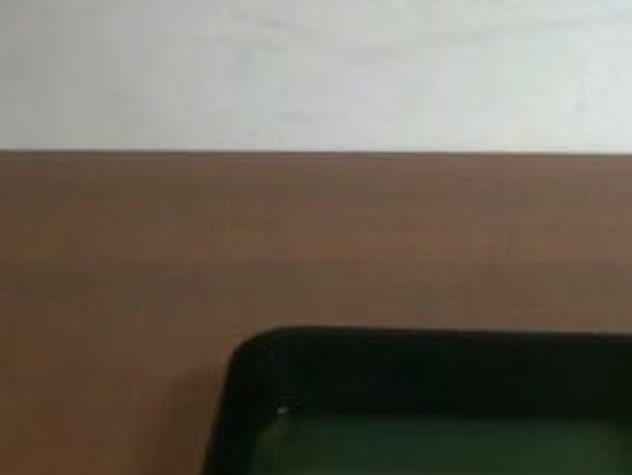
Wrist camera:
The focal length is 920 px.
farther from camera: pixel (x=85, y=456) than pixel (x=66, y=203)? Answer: No.
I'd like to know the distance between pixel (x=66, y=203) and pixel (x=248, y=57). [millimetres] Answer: From pixel (x=66, y=203) to pixel (x=248, y=57) it is 150 millimeters.
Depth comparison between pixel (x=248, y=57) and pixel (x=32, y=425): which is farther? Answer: Between pixel (x=248, y=57) and pixel (x=32, y=425), the greater distance from the camera belongs to pixel (x=248, y=57).
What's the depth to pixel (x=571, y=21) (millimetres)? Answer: In this image, the depth of pixel (x=571, y=21) is roughly 581 millimeters.
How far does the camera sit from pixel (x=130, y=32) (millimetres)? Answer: The z-distance from the camera to pixel (x=130, y=32) is 603 millimeters.
